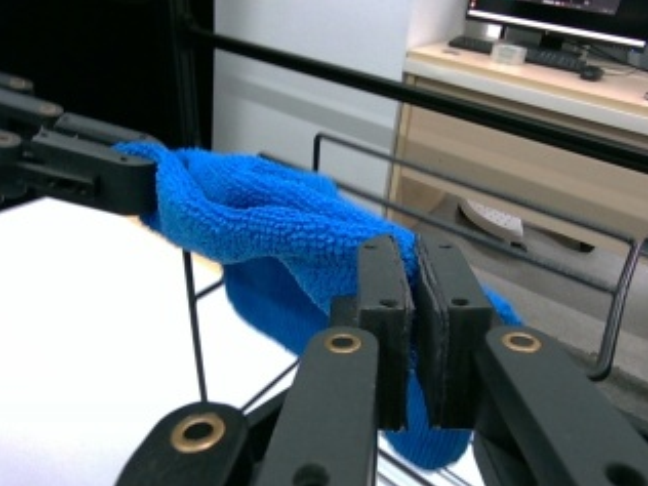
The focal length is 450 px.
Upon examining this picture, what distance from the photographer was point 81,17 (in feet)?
4.610

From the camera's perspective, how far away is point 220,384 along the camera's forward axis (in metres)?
0.442

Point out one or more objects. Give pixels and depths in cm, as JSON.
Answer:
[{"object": "cloth", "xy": [257, 216], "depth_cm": 14.0}]

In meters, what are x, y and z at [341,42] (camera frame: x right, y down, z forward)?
(0.060, -0.659, 1.456)

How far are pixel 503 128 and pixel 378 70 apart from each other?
0.595m

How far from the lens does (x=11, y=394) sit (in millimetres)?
423

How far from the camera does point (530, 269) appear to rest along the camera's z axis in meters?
1.686

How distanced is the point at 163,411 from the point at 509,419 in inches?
16.30

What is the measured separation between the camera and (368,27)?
4.523 feet

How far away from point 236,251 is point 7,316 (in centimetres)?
48.2

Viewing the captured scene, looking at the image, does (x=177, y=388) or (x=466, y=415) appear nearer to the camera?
(x=466, y=415)

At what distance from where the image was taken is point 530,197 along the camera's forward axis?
132.7cm

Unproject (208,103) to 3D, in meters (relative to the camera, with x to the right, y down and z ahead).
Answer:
(-0.431, -0.525, 1.717)

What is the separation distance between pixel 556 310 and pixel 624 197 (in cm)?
49.8

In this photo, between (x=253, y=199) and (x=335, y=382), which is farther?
(x=253, y=199)

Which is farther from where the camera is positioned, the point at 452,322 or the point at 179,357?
the point at 179,357

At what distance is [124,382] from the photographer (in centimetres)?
43.8

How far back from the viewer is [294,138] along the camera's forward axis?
178.8 cm
